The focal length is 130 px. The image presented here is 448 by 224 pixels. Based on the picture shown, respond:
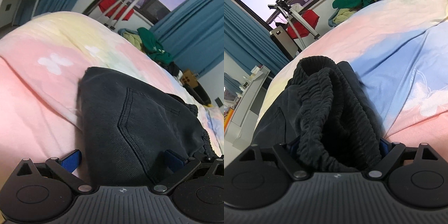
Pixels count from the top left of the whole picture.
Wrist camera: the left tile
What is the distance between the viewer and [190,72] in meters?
1.713

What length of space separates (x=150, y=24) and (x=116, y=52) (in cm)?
152.6

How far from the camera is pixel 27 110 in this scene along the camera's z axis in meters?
0.161

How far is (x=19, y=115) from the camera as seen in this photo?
0.148 metres

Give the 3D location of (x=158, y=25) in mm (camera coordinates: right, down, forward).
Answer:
(611, -1226, 1424)

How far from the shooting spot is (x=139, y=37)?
1.450 meters

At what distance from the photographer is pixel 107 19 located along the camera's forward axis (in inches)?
47.85

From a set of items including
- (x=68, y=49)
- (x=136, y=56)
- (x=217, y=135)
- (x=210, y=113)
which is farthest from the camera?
(x=210, y=113)

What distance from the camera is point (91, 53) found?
0.387 meters

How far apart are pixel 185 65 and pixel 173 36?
23.17 inches

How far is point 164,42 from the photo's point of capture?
160.4 cm

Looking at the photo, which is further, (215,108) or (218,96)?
(218,96)

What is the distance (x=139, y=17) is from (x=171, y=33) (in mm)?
513

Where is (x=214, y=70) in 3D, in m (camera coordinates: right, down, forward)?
(1.817, -0.799, 1.685)

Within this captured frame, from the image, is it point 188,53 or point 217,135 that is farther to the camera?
point 188,53

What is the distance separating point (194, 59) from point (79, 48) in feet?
7.022

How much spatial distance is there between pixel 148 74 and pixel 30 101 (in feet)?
1.728

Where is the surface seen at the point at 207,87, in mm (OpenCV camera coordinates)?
(1647, -462, 1775)

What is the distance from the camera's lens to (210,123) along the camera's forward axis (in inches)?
39.84

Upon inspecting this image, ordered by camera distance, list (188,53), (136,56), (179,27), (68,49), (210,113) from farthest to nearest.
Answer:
(188,53), (179,27), (210,113), (136,56), (68,49)

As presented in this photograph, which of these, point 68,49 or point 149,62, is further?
point 149,62

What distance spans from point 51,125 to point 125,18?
58.00 inches

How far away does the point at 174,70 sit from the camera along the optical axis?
58.12 inches
